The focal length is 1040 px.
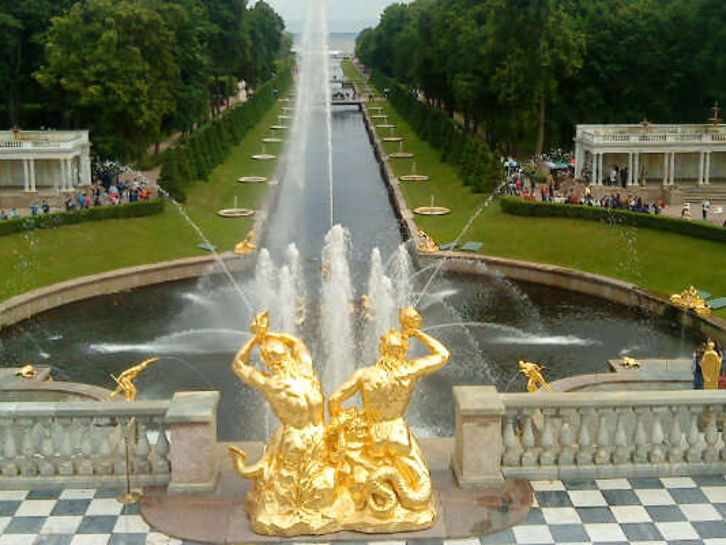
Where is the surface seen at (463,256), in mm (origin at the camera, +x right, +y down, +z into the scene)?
(4784, -743, 49128)

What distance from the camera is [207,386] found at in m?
31.3

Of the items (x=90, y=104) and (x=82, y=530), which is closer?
(x=82, y=530)

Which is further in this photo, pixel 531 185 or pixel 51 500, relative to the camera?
pixel 531 185

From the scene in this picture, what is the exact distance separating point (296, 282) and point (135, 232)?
14154mm

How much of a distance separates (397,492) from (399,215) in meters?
49.5

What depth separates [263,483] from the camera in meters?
14.6

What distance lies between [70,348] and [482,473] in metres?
23.7

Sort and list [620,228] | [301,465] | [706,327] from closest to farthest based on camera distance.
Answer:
[301,465]
[706,327]
[620,228]

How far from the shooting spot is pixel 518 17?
78195 millimetres

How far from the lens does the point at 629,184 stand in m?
70.8

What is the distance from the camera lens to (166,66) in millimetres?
75241

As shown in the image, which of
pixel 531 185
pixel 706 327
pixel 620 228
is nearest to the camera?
pixel 706 327

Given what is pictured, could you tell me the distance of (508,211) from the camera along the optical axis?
6060 cm

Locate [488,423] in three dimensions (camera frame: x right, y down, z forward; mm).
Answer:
(1887, 2267, 15587)

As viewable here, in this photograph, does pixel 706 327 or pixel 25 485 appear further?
pixel 706 327

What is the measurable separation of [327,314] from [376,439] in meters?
24.0

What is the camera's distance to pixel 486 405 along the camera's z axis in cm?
1556

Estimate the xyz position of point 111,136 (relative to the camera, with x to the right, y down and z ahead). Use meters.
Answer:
(-17.76, -9.55, 72.93)

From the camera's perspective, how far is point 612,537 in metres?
14.7

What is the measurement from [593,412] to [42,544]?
8.44 metres

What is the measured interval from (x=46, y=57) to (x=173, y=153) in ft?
44.9

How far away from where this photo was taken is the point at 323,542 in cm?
1452
